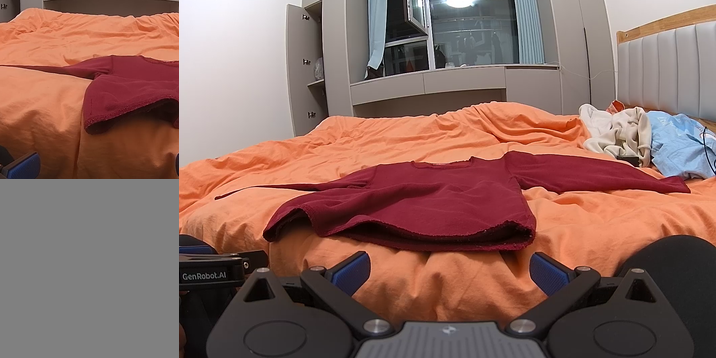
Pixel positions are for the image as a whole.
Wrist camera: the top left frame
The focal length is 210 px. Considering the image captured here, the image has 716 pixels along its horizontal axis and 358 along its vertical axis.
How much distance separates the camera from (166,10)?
193.3 centimetres

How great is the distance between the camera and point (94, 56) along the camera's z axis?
67.5cm

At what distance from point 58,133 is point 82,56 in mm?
532

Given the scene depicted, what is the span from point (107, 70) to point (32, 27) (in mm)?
934

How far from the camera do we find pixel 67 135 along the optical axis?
0.802ft

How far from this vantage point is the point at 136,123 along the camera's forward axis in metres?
0.230

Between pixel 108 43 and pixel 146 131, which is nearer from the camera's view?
pixel 146 131

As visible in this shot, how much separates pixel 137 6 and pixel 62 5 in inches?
31.30

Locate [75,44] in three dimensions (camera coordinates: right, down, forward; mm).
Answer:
(-64, -208, 955)

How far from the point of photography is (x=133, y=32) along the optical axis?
3.512ft

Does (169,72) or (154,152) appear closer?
(154,152)

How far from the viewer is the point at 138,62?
62.1 cm

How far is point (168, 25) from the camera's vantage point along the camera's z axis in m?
1.049

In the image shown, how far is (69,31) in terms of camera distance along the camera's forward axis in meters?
1.242

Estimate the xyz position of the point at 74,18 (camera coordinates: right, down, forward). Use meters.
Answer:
(-0.111, -0.490, 1.390)

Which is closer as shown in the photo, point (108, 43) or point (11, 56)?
point (11, 56)

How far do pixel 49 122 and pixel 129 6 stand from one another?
2014 mm
